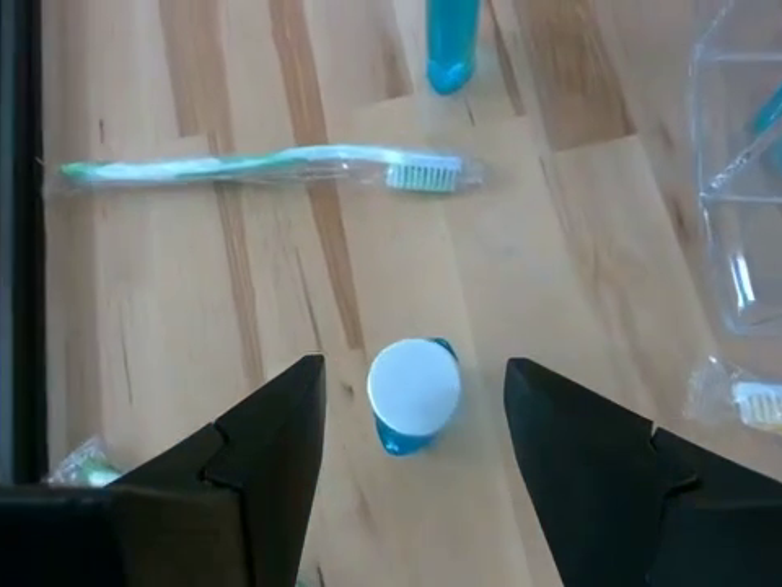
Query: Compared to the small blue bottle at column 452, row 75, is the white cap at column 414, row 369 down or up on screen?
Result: down
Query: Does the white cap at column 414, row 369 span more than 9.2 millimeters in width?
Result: yes
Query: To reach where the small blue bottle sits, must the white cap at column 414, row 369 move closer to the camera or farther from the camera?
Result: farther
